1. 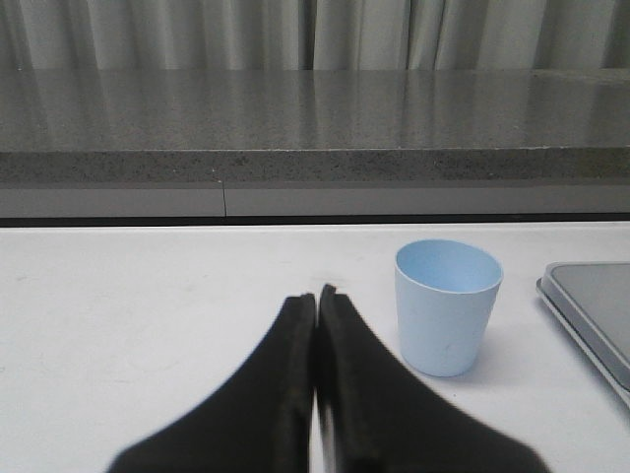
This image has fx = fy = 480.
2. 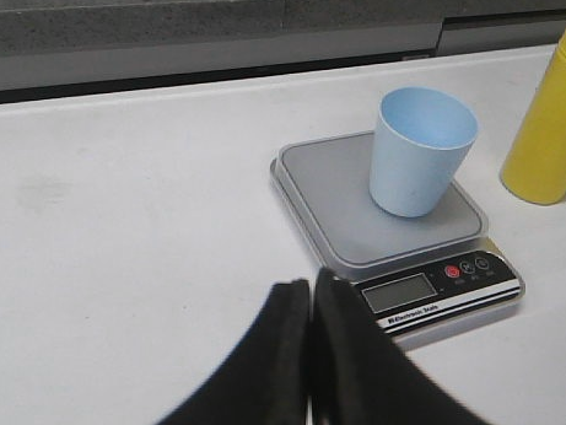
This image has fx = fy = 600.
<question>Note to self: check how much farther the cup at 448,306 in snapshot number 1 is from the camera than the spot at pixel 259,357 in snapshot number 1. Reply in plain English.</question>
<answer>The depth of the cup at 448,306 in snapshot number 1 minus the depth of the spot at pixel 259,357 in snapshot number 1 comes out to 0.238 metres.</answer>
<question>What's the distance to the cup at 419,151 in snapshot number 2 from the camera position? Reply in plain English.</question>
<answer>The distance between the lens and the cup at 419,151 in snapshot number 2 is 0.415 metres.</answer>
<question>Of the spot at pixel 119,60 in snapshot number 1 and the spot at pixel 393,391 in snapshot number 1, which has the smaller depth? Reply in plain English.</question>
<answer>Comparing the spot at pixel 119,60 in snapshot number 1 with the spot at pixel 393,391 in snapshot number 1, the nearer to the camera is the spot at pixel 393,391 in snapshot number 1.</answer>
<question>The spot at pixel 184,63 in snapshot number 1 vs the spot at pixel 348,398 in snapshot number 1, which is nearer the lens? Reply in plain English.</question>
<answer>In the comparison between the spot at pixel 184,63 in snapshot number 1 and the spot at pixel 348,398 in snapshot number 1, the closer to the camera is the spot at pixel 348,398 in snapshot number 1.</answer>
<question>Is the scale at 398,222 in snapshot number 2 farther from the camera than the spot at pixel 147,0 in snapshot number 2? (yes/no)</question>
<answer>No</answer>
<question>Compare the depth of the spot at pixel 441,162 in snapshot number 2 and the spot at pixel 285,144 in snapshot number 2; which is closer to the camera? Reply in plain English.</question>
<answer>Of the spot at pixel 441,162 in snapshot number 2 and the spot at pixel 285,144 in snapshot number 2, the camera is closer to the spot at pixel 441,162 in snapshot number 2.</answer>
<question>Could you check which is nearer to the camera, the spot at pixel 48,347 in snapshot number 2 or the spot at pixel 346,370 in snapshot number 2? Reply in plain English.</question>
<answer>When the spot at pixel 48,347 in snapshot number 2 and the spot at pixel 346,370 in snapshot number 2 are compared by distance to the camera, the closer is the spot at pixel 346,370 in snapshot number 2.</answer>
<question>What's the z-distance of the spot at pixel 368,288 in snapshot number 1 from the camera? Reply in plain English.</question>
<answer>Relative to the camera, the spot at pixel 368,288 in snapshot number 1 sits at a depth of 0.466 metres.</answer>
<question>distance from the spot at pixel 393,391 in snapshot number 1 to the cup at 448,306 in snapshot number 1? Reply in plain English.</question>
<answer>The spot at pixel 393,391 in snapshot number 1 and the cup at 448,306 in snapshot number 1 are 0.265 metres apart.</answer>
